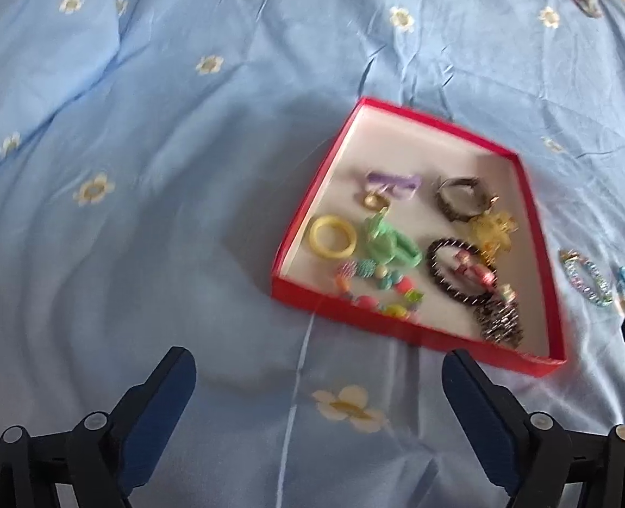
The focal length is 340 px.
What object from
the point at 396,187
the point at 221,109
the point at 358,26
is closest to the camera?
the point at 396,187

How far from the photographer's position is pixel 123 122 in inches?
14.85

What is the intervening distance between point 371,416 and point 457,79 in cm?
53.0

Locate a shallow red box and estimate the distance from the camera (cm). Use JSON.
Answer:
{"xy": [301, 207], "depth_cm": 23.1}

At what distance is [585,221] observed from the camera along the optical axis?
1.036 ft

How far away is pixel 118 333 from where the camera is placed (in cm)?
19.2

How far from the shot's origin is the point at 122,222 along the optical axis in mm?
265

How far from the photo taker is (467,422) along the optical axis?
84 mm

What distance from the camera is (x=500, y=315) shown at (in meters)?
0.217

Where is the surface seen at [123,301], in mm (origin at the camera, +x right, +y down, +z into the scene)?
(-134, 32, 209)

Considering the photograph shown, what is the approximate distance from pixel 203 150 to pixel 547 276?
357 millimetres

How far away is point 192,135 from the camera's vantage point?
1.159 feet

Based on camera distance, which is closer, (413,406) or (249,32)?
(413,406)

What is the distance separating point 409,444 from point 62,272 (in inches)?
11.15

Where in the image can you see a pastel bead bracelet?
[585,278]

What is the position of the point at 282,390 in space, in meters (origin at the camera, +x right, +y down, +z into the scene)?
(-0.017, 0.074, 0.171)

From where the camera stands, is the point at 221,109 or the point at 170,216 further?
the point at 221,109

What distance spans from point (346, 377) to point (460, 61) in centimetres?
53.8

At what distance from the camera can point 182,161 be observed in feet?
1.065
